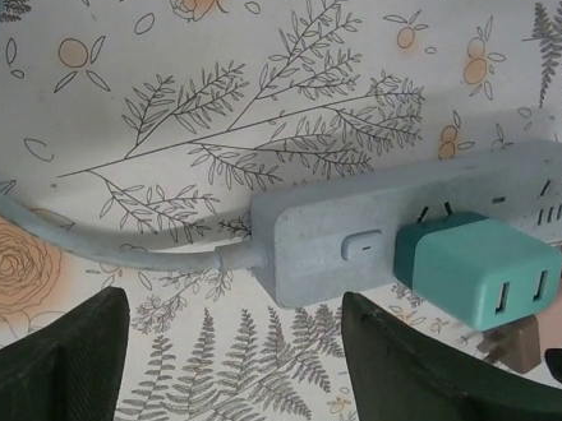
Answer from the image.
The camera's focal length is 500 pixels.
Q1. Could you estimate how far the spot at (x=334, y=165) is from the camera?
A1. In this image, the depth of the spot at (x=334, y=165) is roughly 22 centimetres.

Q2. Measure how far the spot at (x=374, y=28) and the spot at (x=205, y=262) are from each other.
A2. Measured in 3D, the distance from the spot at (x=374, y=28) to the spot at (x=205, y=262) is 12 centimetres.

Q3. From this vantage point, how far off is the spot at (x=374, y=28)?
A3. From where the picture was taken, the spot at (x=374, y=28) is about 21 centimetres away.

